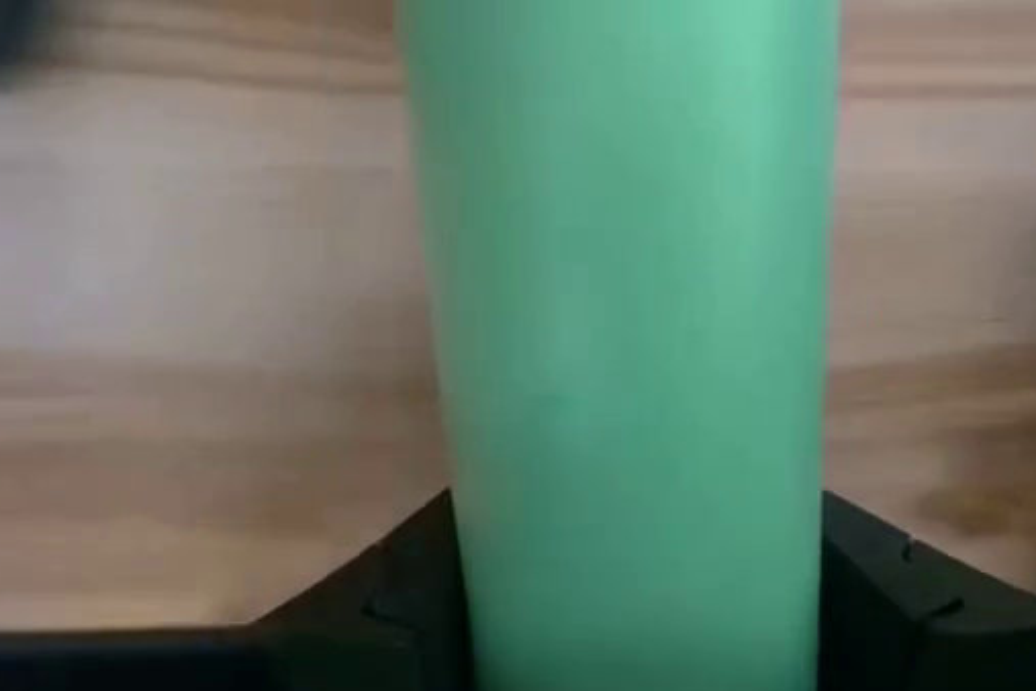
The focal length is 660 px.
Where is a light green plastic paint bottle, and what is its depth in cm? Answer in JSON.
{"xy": [618, 350], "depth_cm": 5.8}
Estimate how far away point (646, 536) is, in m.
0.061
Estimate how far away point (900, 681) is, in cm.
6.2
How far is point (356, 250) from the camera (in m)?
0.126
